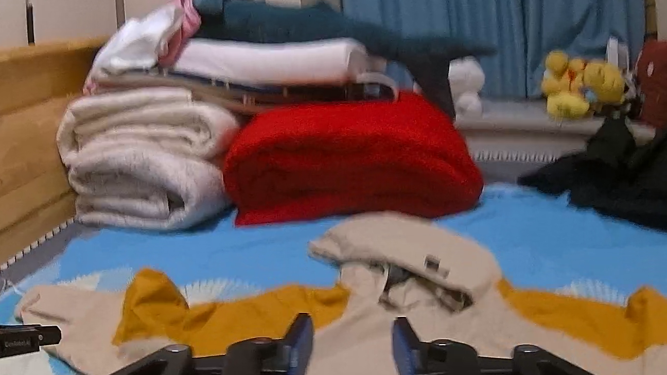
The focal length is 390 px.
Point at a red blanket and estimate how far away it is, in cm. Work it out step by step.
Position in the image: (303, 161)
Endpoints: (225, 162), (467, 152)
Size in the image = √((467 - 225)² + (162 - 152)²) = 242 px
Actual size ≈ 53.4 cm
Distance = focal length × actual size / size in the image = 390 × 53.4 / 242 = 86.1 cm
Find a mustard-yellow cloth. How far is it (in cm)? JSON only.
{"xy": [155, 310], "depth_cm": 48.5}
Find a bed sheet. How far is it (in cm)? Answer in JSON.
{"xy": [549, 245], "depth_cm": 68.1}
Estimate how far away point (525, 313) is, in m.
0.482
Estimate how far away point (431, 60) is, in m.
0.856
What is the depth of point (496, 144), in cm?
121.1
